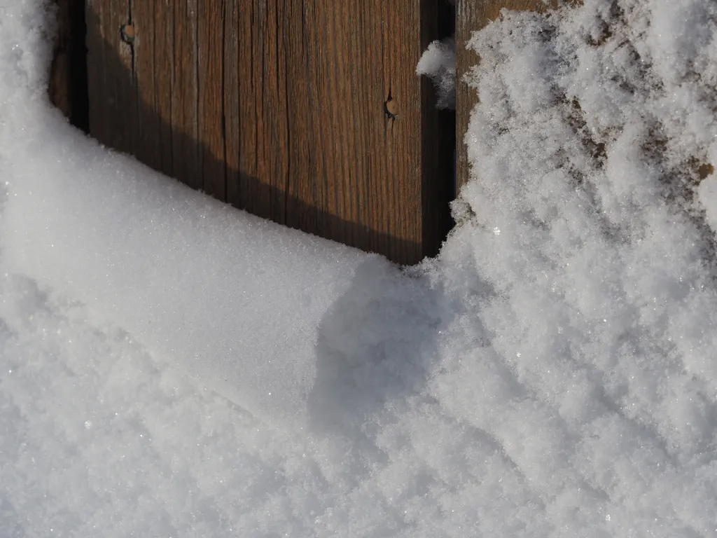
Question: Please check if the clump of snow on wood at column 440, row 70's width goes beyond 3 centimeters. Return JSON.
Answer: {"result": false}

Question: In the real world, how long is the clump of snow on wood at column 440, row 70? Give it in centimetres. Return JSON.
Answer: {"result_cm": 2.8}

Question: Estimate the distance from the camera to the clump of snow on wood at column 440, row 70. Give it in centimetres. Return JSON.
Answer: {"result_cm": 42.2}

